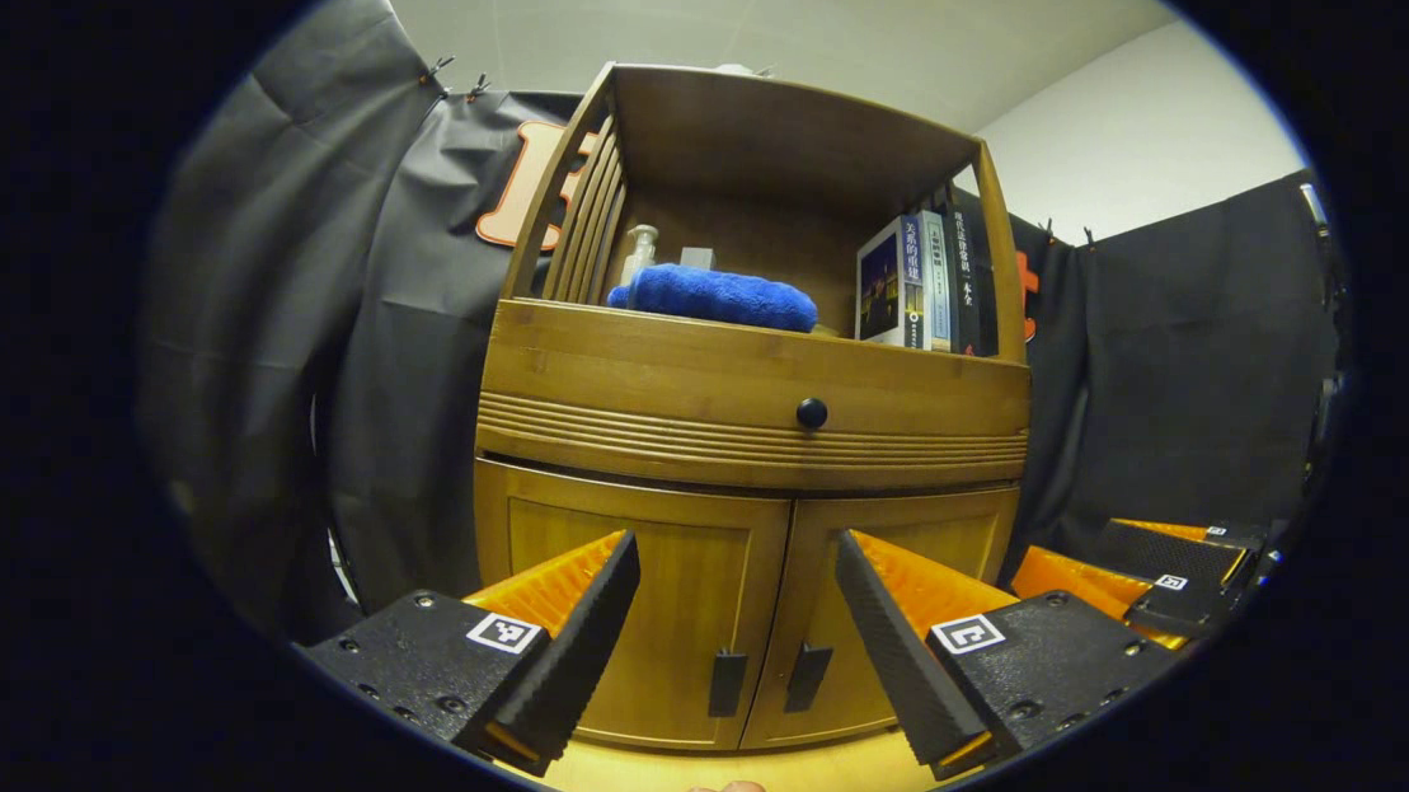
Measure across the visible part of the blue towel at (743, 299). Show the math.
Physical span ≈ 17.3 cm
Endpoints: (627, 283), (816, 310)
Span in pixels = √((816 - 627)² + (310 - 283)²) = 191 px
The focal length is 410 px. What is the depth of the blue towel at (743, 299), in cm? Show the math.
Distance from the camera = focal length · physical span / span in pixels = 410 · 17.3 / 191 = 37.1 cm
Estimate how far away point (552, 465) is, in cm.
28.9
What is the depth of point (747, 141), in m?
0.581
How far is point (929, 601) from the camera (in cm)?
8.5
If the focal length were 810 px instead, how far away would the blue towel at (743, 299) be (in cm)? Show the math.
Distance from the camera = focal length · physical span / span in pixels = 810 · 17.3 / 191 = 73.4 cm
